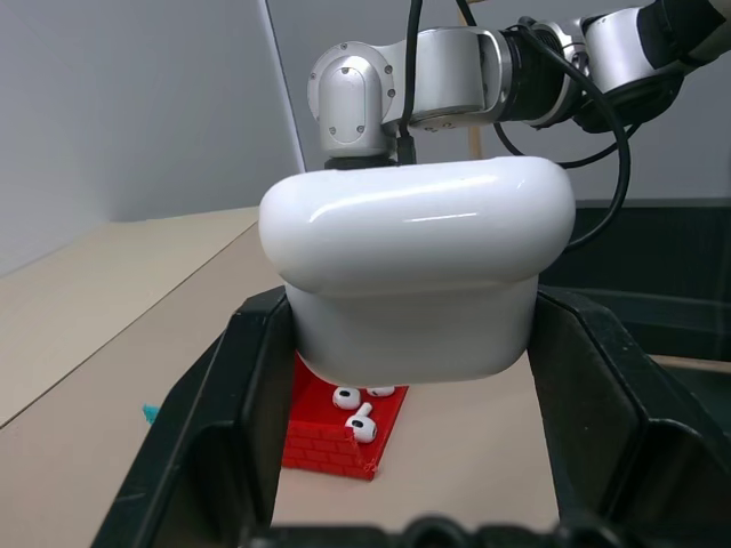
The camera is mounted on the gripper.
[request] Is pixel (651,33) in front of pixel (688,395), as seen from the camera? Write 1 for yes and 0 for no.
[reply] 0
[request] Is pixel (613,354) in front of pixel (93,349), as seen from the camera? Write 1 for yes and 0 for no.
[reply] 1
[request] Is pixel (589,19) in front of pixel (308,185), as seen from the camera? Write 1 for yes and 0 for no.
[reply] 0
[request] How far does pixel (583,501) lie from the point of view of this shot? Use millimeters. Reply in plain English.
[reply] In camera coordinates, pixel (583,501) has a depth of 72 millimeters.
